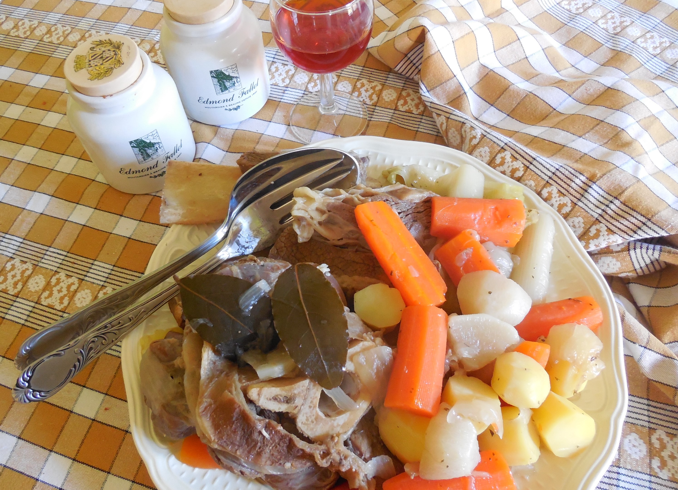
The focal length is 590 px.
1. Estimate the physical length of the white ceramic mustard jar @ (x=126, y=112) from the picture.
4.2 inches
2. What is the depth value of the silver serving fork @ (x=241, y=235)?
14.8 inches
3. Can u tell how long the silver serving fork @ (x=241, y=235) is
9.7 inches
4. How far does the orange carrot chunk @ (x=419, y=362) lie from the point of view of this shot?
12.1 inches
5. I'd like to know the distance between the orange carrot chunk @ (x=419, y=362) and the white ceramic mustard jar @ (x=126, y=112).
9.5 inches
